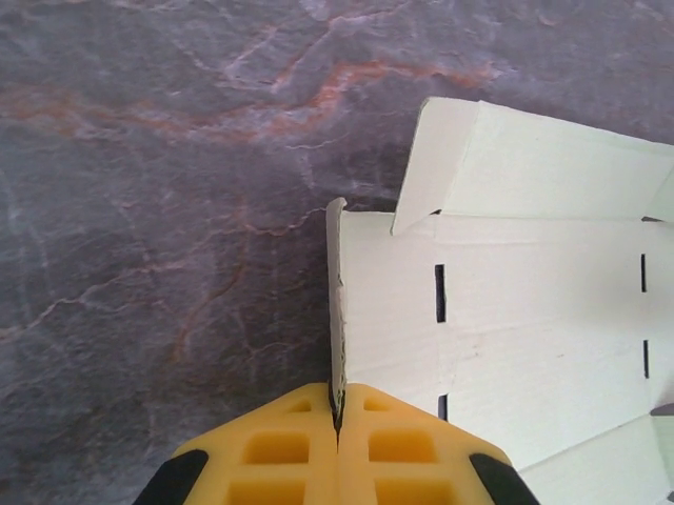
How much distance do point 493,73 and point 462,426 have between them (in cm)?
13.8

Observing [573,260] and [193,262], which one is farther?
[573,260]

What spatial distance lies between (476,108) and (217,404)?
11.7 centimetres

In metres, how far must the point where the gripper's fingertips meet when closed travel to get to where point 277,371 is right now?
0.028

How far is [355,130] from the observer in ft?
0.437

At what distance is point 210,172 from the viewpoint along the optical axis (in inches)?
4.32

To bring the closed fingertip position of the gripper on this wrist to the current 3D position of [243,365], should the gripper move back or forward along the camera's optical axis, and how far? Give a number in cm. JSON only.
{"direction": "forward", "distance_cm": 1.8}

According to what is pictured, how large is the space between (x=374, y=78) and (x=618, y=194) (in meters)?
0.134

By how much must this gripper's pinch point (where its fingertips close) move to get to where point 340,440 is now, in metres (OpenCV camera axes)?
(0.000, -0.005, -0.027)

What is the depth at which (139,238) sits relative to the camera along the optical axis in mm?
101

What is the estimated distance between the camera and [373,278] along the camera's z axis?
0.130 m

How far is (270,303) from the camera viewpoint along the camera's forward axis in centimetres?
11.6

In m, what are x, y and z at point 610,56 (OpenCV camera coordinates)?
(0.146, -0.104, 0.215)

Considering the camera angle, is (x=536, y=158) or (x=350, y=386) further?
(x=536, y=158)

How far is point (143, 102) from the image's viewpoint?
0.102 meters

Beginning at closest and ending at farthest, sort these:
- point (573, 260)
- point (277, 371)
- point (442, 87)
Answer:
point (277, 371) → point (442, 87) → point (573, 260)

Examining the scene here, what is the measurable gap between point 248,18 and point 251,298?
0.079 meters

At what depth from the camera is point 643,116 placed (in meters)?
0.230

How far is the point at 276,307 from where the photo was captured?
11.7cm

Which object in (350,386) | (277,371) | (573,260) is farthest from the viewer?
(573,260)

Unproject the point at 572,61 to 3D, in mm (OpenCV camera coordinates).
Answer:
(116, -92, 198)

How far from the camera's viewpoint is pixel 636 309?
205mm

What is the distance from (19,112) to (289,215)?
0.067 meters

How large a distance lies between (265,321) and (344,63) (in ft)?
0.278

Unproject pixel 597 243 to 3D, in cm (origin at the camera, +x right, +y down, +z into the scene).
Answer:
(12.3, -0.5, 19.0)

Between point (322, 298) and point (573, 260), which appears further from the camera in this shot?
point (573, 260)

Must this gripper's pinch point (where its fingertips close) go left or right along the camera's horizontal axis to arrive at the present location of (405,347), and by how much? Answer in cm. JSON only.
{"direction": "right", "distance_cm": 2.3}
